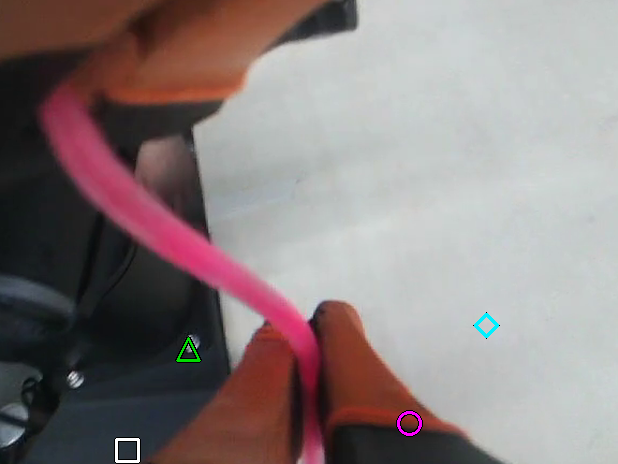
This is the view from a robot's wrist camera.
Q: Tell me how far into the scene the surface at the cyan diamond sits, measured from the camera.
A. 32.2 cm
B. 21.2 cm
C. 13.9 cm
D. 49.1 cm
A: A. 32.2 cm
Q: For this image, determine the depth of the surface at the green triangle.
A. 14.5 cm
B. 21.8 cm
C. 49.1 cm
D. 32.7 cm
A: D. 32.7 cm
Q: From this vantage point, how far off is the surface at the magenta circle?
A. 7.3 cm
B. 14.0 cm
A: A. 7.3 cm
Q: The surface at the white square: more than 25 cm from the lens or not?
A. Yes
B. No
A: A. Yes
